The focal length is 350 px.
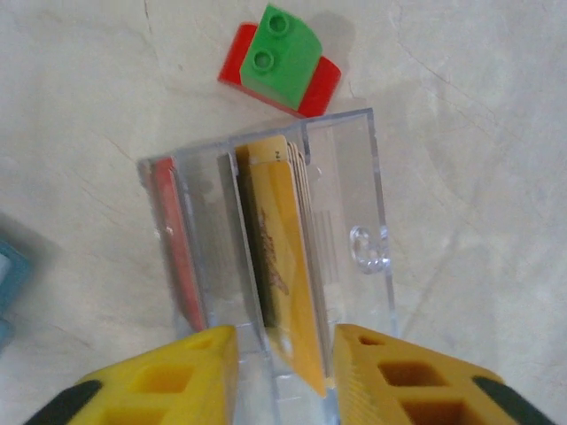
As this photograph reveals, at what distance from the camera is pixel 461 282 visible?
22.5 centimetres

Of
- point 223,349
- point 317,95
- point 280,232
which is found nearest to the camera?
point 223,349

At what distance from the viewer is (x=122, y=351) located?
0.713 ft

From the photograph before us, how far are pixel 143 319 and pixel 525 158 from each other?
0.258 metres

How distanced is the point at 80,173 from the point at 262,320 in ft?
0.448

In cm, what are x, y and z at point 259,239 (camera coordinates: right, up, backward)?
(-0.8, -1.0, -13.7)

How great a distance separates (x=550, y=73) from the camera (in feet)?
0.685

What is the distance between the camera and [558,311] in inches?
9.20

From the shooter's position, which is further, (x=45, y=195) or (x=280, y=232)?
(x=45, y=195)

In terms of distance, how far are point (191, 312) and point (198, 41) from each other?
147 mm

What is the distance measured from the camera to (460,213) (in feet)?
0.715

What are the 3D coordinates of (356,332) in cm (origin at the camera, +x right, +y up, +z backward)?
(1.9, -2.9, -8.4)

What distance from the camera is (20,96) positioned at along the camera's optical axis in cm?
19.1

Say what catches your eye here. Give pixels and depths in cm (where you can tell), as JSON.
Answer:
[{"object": "yellow-and-black plastic card", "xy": [285, 239], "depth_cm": 12.0}, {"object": "clear compartment box", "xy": [353, 177]}]

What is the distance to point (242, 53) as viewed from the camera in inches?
7.28

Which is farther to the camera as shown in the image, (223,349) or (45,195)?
(45,195)

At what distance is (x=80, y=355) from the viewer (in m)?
0.216

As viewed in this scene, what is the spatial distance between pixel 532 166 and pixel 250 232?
190 mm
